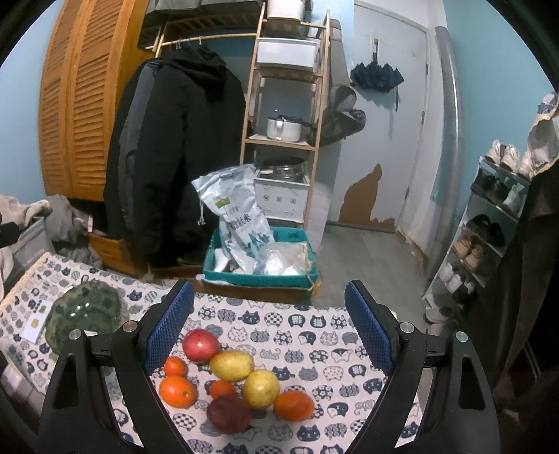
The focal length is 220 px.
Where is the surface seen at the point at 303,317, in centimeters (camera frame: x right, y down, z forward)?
(7.6, 21.1, 46.4)

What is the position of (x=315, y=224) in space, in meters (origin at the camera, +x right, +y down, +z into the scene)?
(0.270, -0.008, 1.271)

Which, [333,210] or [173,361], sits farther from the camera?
[333,210]

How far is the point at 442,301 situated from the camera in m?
0.914

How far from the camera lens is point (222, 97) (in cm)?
78.1

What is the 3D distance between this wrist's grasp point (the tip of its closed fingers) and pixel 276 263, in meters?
0.556

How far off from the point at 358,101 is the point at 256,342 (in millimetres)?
1628

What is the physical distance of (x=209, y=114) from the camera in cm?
69.1

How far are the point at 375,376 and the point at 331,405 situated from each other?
11.4cm

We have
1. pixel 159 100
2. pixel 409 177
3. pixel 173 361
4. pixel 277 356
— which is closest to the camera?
pixel 173 361

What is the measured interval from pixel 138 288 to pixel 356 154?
63.56 inches

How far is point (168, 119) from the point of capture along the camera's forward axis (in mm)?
586

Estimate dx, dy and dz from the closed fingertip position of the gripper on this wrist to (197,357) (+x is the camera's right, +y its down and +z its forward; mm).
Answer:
(-130, 196, 186)

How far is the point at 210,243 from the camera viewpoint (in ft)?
2.356

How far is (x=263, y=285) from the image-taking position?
0.636 m

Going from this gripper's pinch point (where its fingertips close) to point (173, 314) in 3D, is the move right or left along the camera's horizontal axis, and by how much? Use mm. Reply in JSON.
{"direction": "left", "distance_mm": 45}

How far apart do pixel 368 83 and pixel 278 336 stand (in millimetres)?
1584

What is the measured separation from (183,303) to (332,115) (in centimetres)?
89.2

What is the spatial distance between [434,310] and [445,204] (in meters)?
0.696

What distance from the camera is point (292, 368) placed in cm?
36.6

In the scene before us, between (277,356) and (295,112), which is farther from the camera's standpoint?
(295,112)

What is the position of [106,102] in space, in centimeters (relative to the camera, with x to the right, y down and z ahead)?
(-65.4, -49.2, 56.3)

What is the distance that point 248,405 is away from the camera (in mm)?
255

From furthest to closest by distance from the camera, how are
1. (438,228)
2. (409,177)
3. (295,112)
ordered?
(409,177) → (438,228) → (295,112)

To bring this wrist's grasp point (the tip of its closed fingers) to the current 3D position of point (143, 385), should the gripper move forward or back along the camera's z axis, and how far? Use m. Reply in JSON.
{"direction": "back", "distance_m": 0.085}

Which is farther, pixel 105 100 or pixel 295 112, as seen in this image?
pixel 295 112

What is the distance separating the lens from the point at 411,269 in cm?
130.6
